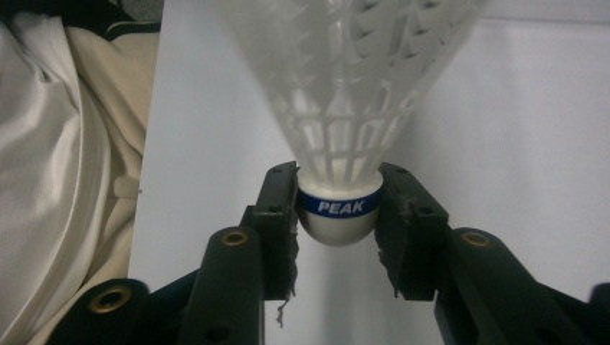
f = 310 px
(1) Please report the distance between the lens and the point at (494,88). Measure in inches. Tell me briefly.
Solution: Seen from the camera, the point at (494,88) lies at a depth of 9.7 inches.
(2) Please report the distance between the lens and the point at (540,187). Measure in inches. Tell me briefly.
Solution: Seen from the camera, the point at (540,187) lies at a depth of 9.0 inches.
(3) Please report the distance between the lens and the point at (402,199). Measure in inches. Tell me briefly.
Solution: Seen from the camera, the point at (402,199) lies at a depth of 3.0 inches.
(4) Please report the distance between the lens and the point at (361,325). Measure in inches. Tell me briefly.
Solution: Seen from the camera, the point at (361,325) lies at a depth of 7.8 inches.
